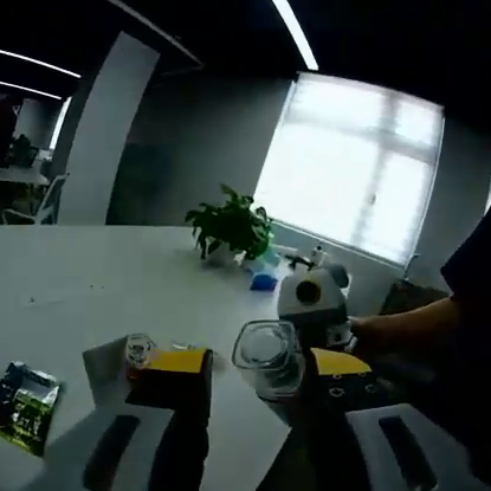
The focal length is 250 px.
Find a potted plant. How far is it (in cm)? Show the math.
Position in the image: (230, 228)
Edges: (208, 203), (253, 258)
Size in the image = sqrt((253 - 208)**2 + (258 - 203)**2) = 71 px
True size ~ 33.4 cm
Depth = focal length * true size / size in the image = 250 * 33.4 / 71 = 117.6 cm
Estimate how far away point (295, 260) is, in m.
1.673
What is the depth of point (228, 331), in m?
0.633
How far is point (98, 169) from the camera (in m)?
2.506
